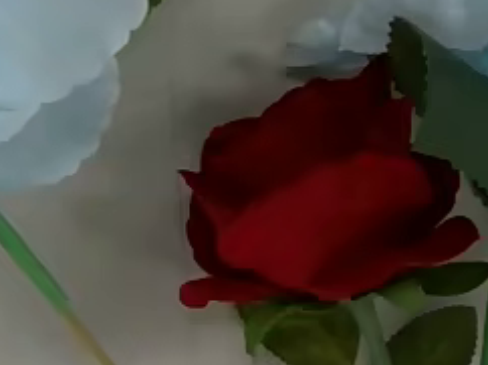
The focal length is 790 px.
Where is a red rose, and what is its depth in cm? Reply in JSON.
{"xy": [323, 188], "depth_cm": 20.8}
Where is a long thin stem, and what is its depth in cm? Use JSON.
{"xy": [368, 319], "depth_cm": 25.7}
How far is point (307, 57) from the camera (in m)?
0.277
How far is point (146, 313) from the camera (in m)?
0.254
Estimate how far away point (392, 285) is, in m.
0.227
